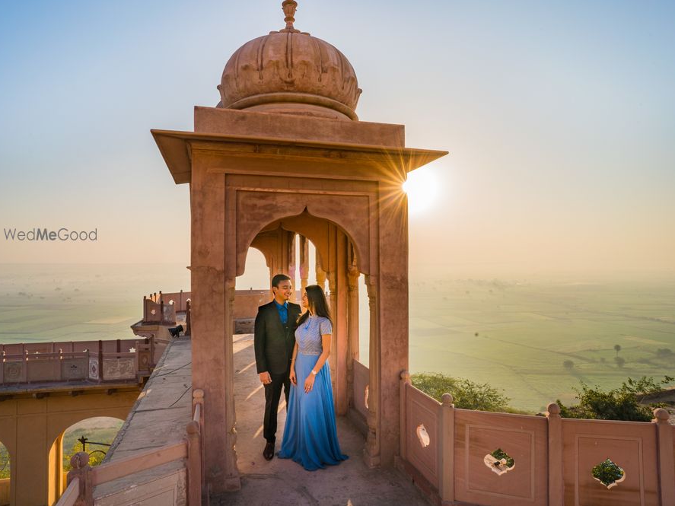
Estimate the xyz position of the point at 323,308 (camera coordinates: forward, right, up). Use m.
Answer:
(5.47, -0.19, -0.74)

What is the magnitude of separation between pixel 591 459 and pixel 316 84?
241 inches

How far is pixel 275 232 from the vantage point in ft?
55.4

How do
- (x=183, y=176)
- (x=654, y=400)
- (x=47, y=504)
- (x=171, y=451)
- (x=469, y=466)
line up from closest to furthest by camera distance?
(x=171, y=451) → (x=469, y=466) → (x=183, y=176) → (x=47, y=504) → (x=654, y=400)

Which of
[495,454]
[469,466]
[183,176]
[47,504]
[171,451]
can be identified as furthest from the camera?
[47,504]

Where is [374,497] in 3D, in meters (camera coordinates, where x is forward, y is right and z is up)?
(4.82, 0.43, -2.85)

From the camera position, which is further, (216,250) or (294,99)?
(294,99)

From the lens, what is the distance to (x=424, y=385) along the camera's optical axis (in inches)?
1137

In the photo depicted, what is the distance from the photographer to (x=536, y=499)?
4.44m

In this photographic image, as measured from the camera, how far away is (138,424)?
6.59 m

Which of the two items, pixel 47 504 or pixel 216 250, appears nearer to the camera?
pixel 216 250

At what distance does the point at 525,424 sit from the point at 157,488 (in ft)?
12.1

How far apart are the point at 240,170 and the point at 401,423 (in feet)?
13.0

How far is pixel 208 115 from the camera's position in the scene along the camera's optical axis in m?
5.28

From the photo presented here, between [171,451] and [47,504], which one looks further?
[47,504]

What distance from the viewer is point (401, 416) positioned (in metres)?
5.57

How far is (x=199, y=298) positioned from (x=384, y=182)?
296 centimetres

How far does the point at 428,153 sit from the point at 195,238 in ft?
10.9

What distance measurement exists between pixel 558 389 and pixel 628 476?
8362cm

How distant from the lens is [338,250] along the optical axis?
7.48m

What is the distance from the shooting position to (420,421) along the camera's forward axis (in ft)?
16.9

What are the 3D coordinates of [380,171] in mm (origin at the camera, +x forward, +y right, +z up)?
(5864, 598, 1159)

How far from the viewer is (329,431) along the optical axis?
5.65 metres
